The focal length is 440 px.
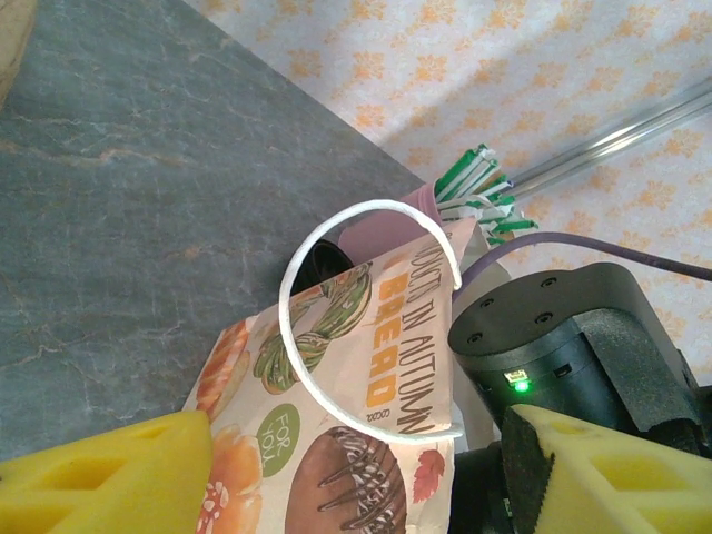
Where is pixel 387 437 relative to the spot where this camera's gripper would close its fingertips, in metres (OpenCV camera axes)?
(0.015, 0.038, 0.093)

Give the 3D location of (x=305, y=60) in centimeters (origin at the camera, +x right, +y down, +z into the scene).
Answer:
(-6.6, -30.1, 63.3)

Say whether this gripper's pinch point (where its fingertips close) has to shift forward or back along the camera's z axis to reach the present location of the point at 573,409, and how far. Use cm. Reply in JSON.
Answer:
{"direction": "forward", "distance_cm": 5.5}

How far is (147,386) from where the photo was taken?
34.9cm

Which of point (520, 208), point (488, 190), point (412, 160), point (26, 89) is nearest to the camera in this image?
point (26, 89)

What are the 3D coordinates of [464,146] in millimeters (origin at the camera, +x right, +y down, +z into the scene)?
(211, -226, 810)

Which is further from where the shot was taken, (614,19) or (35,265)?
(614,19)

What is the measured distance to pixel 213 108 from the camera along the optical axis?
20.30 inches

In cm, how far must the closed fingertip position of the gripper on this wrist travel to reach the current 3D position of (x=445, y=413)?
10.0

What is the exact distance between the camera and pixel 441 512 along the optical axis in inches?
6.54

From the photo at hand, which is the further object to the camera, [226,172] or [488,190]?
[488,190]

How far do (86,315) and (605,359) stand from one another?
346 mm

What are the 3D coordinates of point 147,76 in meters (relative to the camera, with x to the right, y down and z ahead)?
(-0.215, -0.203, 0.460)

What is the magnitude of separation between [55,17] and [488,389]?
0.495 m

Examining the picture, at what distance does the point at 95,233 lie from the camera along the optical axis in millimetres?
362

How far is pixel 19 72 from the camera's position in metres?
0.363

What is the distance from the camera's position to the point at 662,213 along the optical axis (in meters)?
0.715

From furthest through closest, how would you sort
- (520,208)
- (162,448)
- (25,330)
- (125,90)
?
(520,208) > (125,90) > (25,330) > (162,448)

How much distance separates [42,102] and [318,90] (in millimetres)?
402

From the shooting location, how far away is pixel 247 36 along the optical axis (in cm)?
59.4

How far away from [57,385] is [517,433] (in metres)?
0.329

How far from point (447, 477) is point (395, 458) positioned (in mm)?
27

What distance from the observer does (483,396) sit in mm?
163

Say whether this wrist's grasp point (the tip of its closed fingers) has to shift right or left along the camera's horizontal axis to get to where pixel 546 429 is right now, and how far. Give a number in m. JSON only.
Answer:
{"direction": "right", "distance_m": 0.034}

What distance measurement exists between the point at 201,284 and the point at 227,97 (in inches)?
10.19

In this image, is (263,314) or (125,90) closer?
(263,314)

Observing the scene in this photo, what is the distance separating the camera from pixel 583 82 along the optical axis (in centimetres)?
69.5
